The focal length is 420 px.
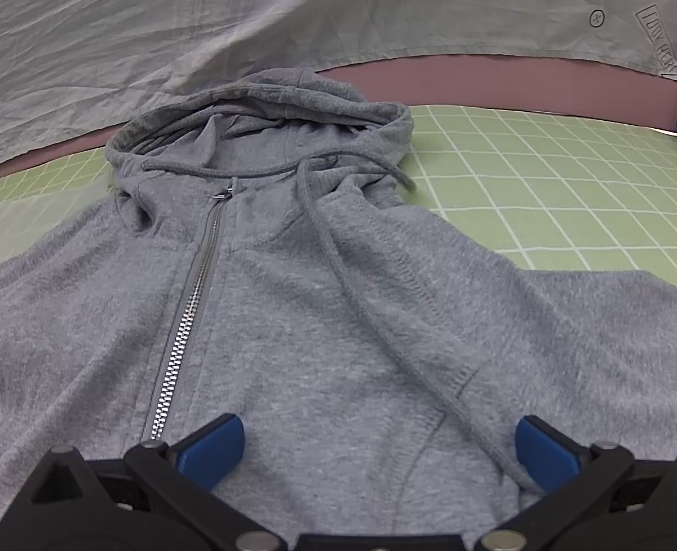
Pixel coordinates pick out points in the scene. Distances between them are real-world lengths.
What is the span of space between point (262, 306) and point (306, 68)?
1.090 feet

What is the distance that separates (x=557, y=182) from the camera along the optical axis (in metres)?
0.299

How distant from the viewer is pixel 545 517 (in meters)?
0.053

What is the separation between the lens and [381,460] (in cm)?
13.3

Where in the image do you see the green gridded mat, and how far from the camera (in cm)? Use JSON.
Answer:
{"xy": [571, 197], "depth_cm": 28.1}

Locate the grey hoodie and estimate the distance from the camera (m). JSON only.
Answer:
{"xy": [330, 310], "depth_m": 0.180}

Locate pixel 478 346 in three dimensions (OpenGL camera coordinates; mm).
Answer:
(56, -28, -161)

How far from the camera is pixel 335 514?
11.8 cm

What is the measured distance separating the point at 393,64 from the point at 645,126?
1.182 ft

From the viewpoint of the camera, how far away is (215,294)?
20.1cm

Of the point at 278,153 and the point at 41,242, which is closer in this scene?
the point at 41,242

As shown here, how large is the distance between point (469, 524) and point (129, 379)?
5.76 inches

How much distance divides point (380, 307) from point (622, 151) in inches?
14.83

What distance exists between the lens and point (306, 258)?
20.7cm

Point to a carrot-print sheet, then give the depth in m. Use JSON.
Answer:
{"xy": [261, 11], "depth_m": 0.373}

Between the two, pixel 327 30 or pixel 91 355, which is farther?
pixel 327 30

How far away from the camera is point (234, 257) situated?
218mm

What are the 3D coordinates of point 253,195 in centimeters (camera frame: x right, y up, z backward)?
(-5.5, 5.2, -26.3)

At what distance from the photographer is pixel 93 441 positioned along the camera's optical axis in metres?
0.145
